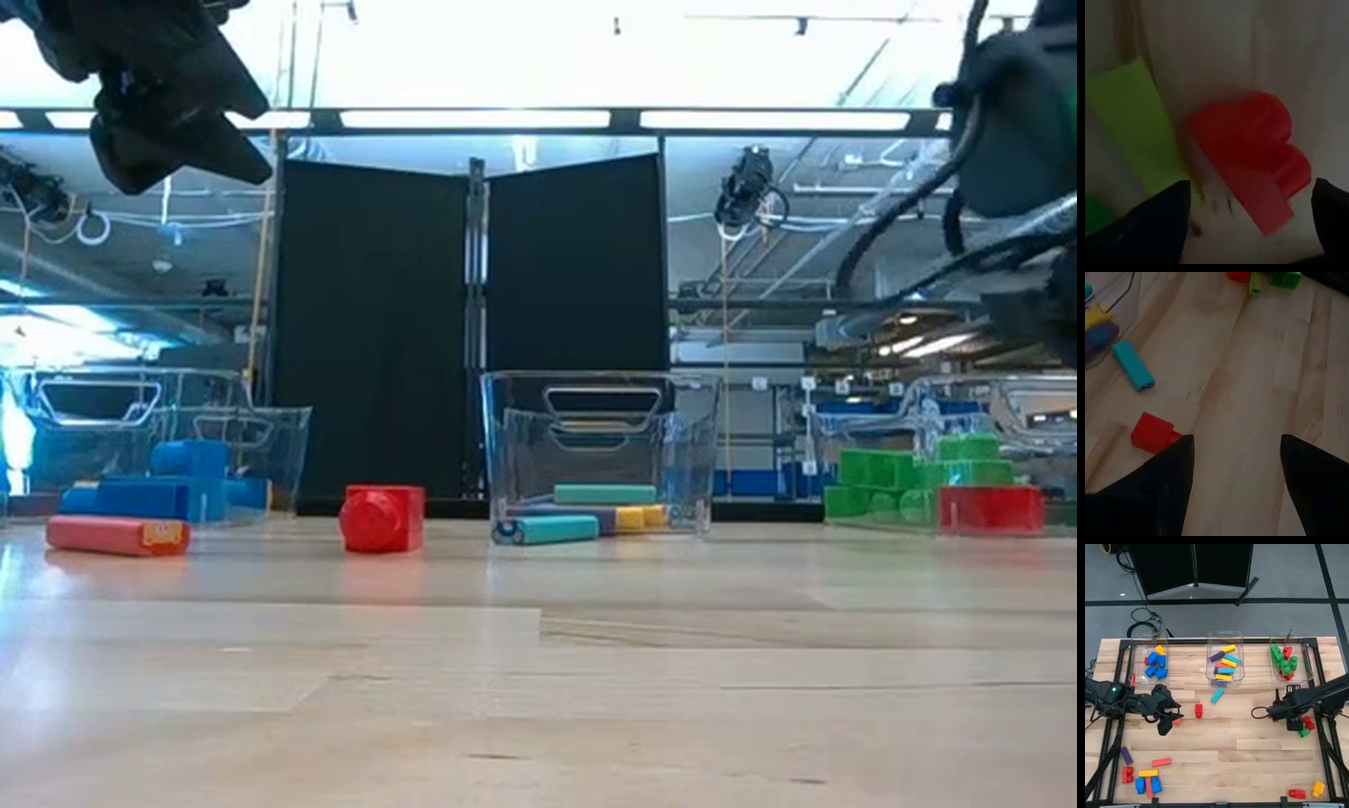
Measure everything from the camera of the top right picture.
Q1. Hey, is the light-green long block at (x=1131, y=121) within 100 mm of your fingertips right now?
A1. Yes.

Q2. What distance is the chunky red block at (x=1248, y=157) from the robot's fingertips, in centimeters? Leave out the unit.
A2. 1.4

